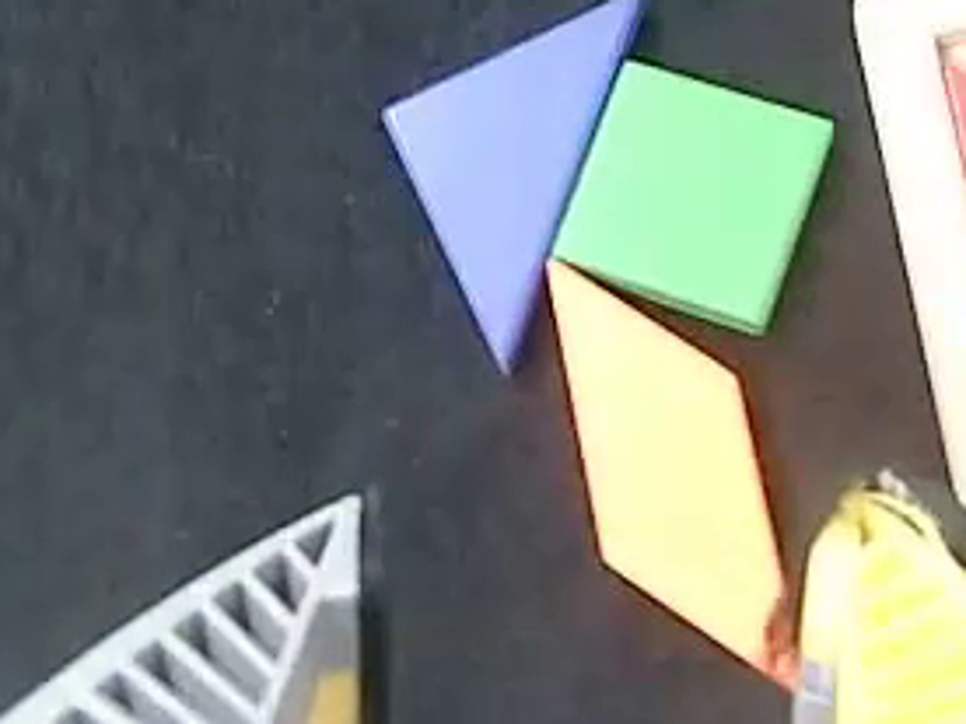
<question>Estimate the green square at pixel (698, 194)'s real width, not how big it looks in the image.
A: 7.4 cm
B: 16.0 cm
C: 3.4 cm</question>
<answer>C</answer>
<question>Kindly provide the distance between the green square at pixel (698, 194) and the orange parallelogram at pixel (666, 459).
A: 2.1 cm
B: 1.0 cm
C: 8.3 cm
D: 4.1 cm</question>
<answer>D</answer>
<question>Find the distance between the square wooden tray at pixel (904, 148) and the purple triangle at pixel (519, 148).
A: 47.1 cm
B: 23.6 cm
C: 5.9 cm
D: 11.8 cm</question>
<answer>C</answer>
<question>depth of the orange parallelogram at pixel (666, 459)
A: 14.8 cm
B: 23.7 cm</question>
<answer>B</answer>
